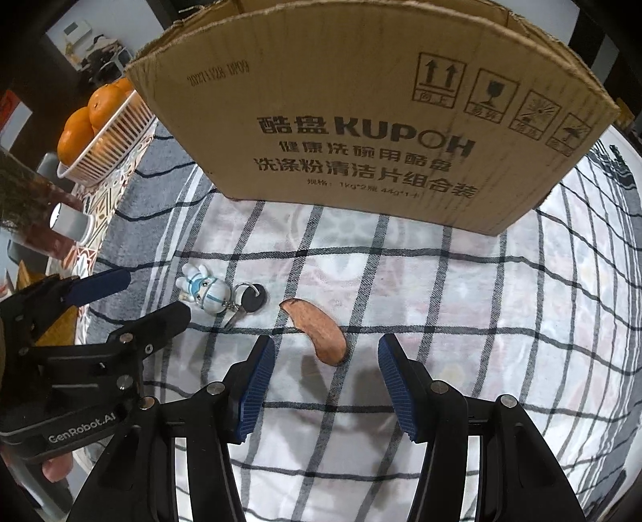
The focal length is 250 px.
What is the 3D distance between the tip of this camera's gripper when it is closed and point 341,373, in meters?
0.041

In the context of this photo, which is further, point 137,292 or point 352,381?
point 137,292

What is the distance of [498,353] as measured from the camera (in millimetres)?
143

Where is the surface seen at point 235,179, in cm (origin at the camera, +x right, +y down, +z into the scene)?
(-6.4, -7.0, 16.1)

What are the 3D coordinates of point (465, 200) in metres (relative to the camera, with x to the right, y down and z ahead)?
(0.085, -0.046, 0.127)

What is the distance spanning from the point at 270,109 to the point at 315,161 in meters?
0.043

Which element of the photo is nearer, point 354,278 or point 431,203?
point 431,203

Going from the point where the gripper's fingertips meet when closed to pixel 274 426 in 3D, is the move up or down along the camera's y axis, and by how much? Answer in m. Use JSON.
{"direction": "down", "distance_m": 0.072}

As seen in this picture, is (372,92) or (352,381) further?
(352,381)

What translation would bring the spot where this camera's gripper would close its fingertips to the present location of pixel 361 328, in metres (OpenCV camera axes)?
(0.024, -0.002, 0.034)

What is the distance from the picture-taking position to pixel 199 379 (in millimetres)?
168

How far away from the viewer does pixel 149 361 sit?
0.175 m

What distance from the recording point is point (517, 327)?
144mm

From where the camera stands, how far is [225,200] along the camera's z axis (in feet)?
0.646

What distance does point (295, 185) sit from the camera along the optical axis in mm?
159

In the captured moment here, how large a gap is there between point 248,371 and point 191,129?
5.07 inches

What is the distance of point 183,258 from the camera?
0.183m

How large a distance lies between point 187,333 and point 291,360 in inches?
3.58

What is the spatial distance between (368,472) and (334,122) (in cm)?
21.5

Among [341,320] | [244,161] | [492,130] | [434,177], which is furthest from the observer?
[341,320]

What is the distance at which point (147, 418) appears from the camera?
0.054m

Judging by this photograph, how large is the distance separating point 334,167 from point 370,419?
162 mm

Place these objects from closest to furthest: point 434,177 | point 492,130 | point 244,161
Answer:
1. point 492,130
2. point 434,177
3. point 244,161

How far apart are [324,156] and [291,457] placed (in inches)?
7.91

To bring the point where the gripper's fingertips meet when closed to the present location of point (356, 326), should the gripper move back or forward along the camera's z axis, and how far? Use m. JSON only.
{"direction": "forward", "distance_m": 0.034}

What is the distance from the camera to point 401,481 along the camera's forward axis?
130mm

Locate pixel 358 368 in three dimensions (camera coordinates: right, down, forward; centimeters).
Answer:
(2.2, 6.1, 15.7)
